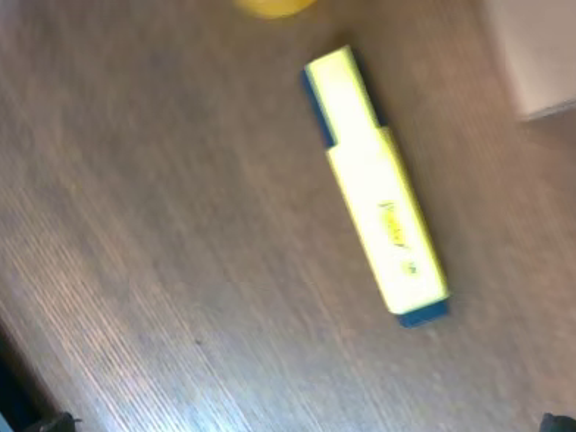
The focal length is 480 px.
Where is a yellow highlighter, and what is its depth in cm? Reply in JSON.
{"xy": [362, 146], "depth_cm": 19.7}
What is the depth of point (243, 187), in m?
0.217
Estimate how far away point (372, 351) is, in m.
0.227
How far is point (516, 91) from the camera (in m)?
0.204
